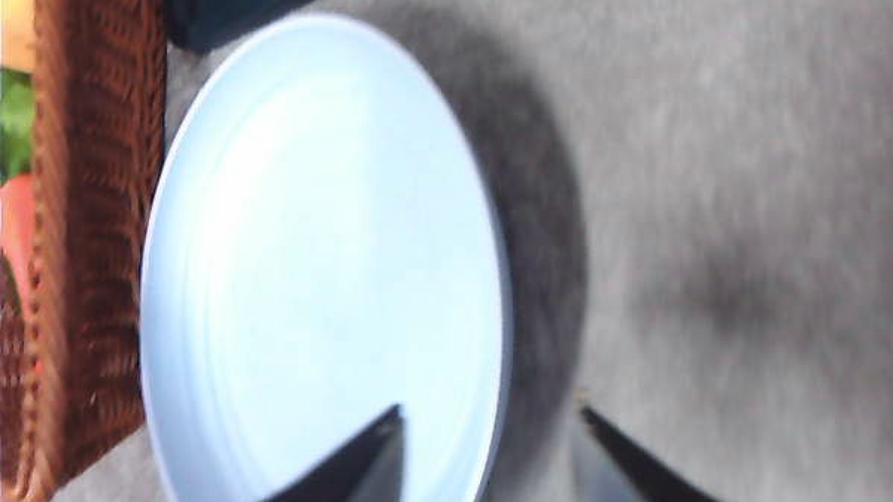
[INFO] side shift to align with the plate at (312, 279): 7 centimetres left.
[INFO] forward distance from the fingertips along the approach axis to the plate at (312, 279): 13 centimetres.
